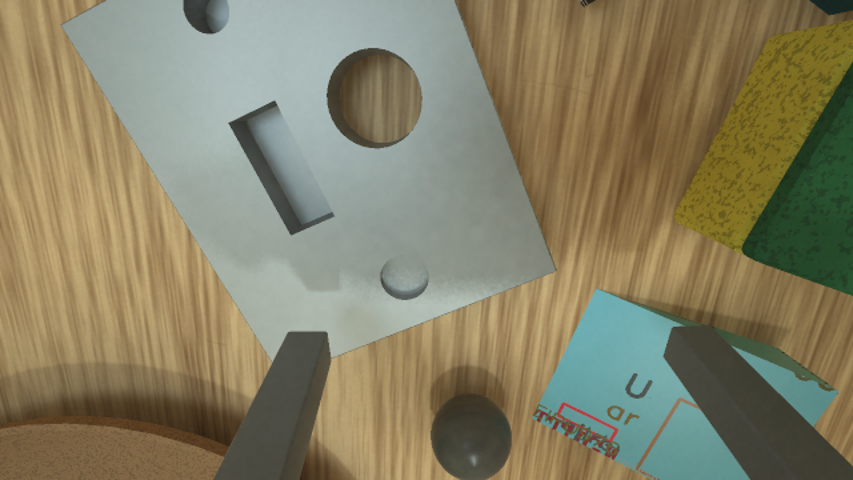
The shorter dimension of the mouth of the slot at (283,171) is 0.5 inches.
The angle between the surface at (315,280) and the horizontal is 0°.
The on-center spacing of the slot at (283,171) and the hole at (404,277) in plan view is 1.7 inches.
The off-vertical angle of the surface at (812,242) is 90°.
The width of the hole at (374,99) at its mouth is 1.0 inches.
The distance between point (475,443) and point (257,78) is 4.7 inches.
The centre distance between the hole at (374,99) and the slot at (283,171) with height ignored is 1.2 inches.
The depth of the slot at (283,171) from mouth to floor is 0.4 inches.
